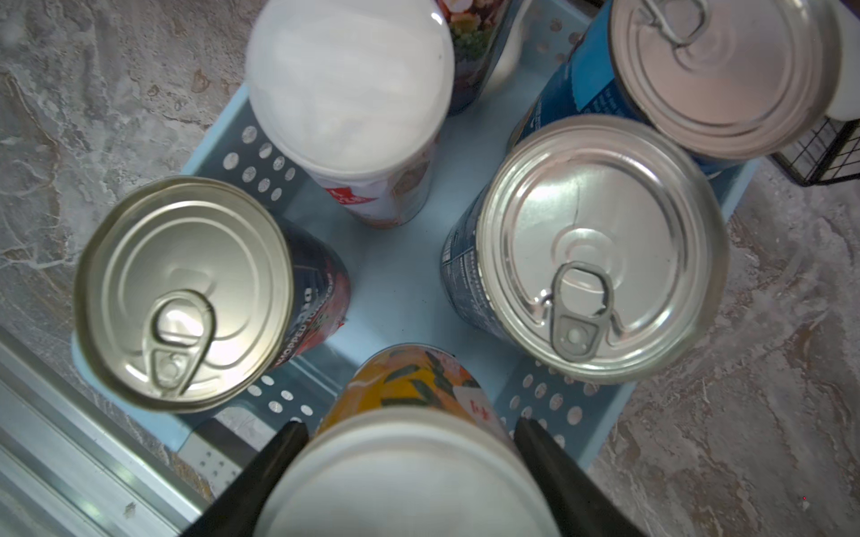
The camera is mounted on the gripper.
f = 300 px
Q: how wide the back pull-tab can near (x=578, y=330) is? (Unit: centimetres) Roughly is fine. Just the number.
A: 2
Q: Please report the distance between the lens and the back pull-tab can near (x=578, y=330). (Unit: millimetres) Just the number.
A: 97
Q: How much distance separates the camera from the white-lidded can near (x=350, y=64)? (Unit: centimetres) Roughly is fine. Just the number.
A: 10
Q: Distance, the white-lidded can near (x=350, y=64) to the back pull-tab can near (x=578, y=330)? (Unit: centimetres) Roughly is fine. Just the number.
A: 11
